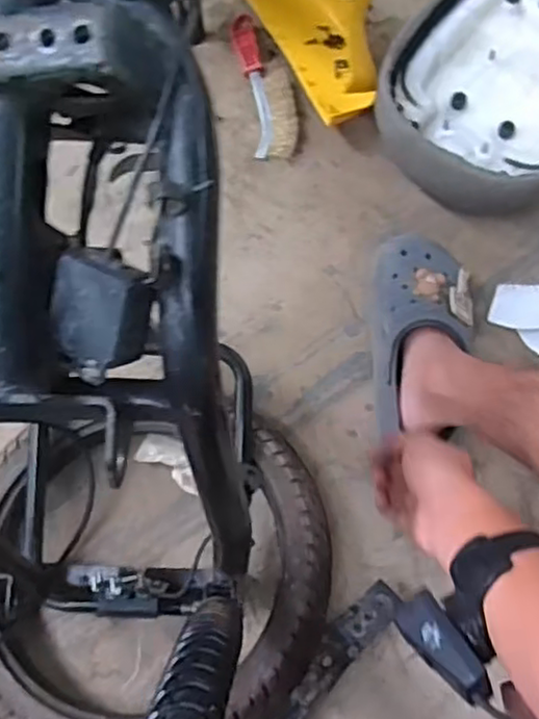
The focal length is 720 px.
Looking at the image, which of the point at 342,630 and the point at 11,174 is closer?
the point at 11,174

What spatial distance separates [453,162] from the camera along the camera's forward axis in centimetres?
80.1

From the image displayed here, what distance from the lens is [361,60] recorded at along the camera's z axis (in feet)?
2.879

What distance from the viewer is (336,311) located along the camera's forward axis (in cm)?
84.8

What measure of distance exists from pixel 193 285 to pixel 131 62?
10.8 centimetres

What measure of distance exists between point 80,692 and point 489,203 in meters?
0.678

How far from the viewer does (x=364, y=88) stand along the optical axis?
873 mm

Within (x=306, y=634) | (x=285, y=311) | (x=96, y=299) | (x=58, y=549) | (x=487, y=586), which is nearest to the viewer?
(x=96, y=299)

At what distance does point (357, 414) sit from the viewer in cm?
79.9

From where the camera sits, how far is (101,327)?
1.200 feet

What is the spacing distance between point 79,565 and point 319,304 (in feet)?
1.298

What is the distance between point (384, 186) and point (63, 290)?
1.975 feet

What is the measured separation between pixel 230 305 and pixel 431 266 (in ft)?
0.770

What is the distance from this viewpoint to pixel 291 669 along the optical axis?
2.147 feet

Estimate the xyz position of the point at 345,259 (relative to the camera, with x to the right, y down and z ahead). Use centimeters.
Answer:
(9.3, -12.1, 87.2)

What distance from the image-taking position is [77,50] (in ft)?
1.124

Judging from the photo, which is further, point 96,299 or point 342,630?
point 342,630

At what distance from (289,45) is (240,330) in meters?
0.419

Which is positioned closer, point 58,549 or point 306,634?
point 306,634

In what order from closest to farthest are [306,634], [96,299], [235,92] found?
1. [96,299]
2. [306,634]
3. [235,92]

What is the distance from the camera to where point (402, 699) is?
26.94 inches

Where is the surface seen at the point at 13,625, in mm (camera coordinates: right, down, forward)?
(-253, 263, 711)

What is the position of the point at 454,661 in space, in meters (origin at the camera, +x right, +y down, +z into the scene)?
(0.109, 0.179, 0.414)
